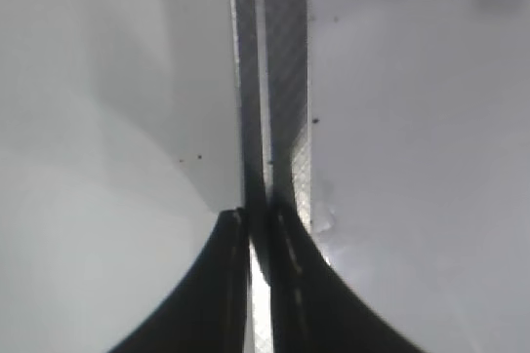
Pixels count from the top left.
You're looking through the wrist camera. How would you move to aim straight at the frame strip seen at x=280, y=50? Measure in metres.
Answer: 0.004 to the right; 0.051 up
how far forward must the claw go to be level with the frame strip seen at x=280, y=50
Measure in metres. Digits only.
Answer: 0.012
